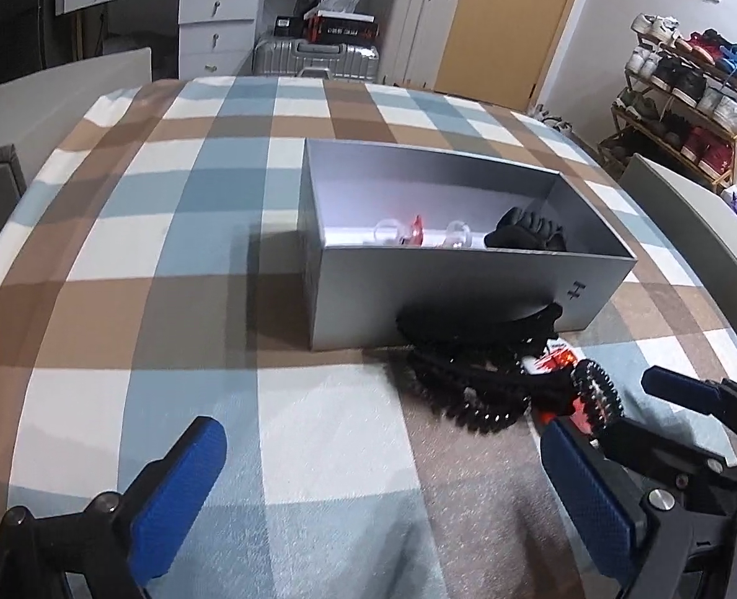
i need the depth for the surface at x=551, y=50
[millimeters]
1835
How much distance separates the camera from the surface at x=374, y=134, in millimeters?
370
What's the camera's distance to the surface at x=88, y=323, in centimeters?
16.3
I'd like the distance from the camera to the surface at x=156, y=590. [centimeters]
9.3
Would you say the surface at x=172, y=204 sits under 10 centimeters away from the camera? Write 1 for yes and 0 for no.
0
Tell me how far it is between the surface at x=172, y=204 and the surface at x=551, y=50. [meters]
2.549
